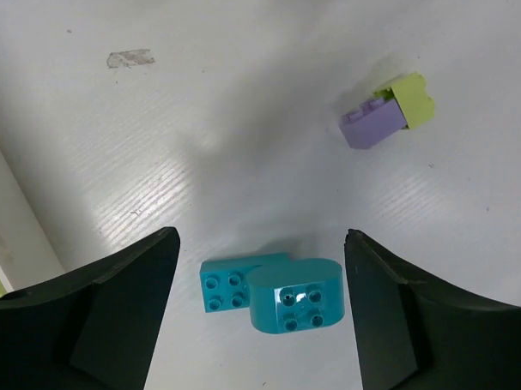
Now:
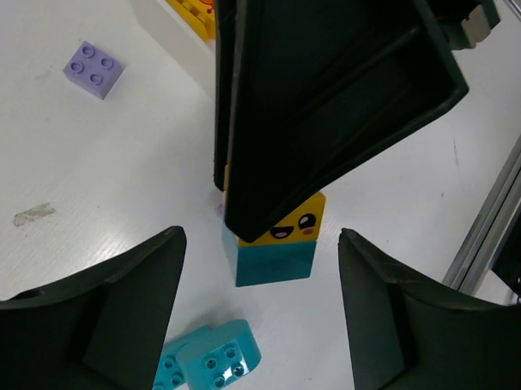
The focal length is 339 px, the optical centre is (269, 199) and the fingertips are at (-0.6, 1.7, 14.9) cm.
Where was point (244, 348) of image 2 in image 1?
[329, 298]
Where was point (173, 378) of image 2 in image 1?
[234, 298]
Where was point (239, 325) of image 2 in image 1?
[330, 267]
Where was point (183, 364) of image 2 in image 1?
[252, 287]
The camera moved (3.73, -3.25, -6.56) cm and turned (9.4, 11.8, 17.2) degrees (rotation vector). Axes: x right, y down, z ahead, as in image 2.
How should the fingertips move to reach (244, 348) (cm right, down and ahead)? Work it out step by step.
In image 1: (329, 298)
Lens distortion: small
With the camera's turn undone = (329, 298) rotated by (-9.4, -11.8, -17.2) degrees = (297, 345)
Parallax in x = 297 - 244 = 53 px
Pixels from centre = 297 - 269 = 28 px
Depth = (focal length * move right - pixels from centre * move ahead) / parallax = (339 * 3.73 - 28 * (-6.56)) / 53 = (1264.47 - (-183.68)) / 53 = 1448.15 / 53 = 27.3 cm
Right of the camera: about -2.1 cm
Down from the camera: about 12.1 cm
Offset = (right, down, depth) - fingertips = (-2.1, 12.1, 27.3) - (-0.6, 1.7, 14.9) = (-1.5, 10.4, 12.4) cm
Between the fingers? no
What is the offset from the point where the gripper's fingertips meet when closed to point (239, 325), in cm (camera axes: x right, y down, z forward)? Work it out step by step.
In image 1: (330, 267)
Lens distortion: small
With the camera's turn undone = (330, 267) rotated by (-9.4, -11.8, -17.2) degrees = (288, 313)
Parallax in x = 288 - 239 = 49 px
Pixels from centre = 288 - 269 = 19 px
Depth = (focal length * move right - pixels from centre * move ahead) / parallax = (339 * 3.73 - 19 * (-6.56)) / 49 = (1264.47 - (-124.64)) / 49 = 1389.11 / 49 = 28.3 cm
Right of the camera = (x - centre x) * depth / focal length = (239 - 269) * 28.3 / 339 = -2.5 cm
Down from the camera = (y - centre y) * depth / focal length = (325 - 199) * 28.3 / 339 = 10.5 cm
Offset = (right, down, depth) - fingertips = (-2.5, 10.5, 28.3) - (-0.6, 1.7, 14.9) = (-1.9, 8.8, 13.4) cm
Between the fingers? no
